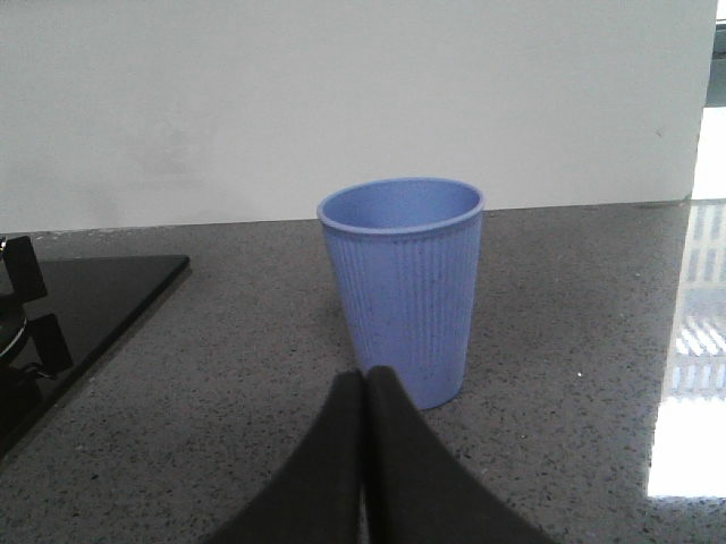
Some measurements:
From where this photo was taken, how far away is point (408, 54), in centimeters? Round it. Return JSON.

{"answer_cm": 50}

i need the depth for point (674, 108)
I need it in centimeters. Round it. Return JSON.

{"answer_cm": 49}

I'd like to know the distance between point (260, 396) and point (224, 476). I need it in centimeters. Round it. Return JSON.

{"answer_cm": 6}

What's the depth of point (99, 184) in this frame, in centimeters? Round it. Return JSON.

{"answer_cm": 60}

